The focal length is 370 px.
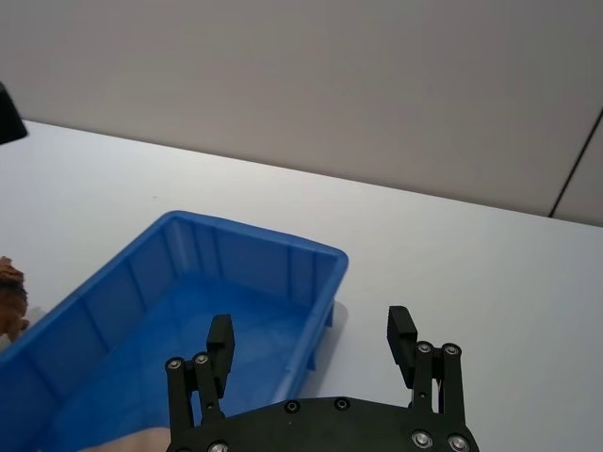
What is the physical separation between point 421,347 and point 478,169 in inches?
15.86

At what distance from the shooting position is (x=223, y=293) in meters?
0.364

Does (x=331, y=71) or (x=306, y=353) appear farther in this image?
(x=331, y=71)

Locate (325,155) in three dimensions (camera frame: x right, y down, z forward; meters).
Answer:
(0.038, -0.105, 0.552)

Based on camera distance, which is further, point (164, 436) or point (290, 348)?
point (290, 348)

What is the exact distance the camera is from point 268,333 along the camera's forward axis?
0.329m

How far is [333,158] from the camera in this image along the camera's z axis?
0.551m

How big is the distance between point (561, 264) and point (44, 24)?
0.800 m

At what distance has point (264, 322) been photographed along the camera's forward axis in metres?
0.338

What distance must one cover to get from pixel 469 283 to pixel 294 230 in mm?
204

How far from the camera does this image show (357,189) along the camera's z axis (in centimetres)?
52.4

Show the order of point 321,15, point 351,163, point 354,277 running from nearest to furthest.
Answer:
point 354,277, point 321,15, point 351,163

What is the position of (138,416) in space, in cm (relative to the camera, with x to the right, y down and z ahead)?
(-11.8, 13.9, 26.9)

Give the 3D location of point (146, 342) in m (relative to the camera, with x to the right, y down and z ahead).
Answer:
(-0.132, 0.100, 0.317)

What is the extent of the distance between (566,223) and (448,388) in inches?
17.16

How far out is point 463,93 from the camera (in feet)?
1.442

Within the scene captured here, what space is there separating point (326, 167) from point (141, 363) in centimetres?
37.1

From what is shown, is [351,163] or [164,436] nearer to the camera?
[164,436]

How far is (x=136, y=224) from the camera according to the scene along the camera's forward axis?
1.506ft

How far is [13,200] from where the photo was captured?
496 mm

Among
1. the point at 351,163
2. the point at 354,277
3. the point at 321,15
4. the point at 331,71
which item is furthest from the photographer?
the point at 351,163

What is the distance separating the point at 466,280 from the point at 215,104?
0.427 meters

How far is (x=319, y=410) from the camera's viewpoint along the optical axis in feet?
0.364
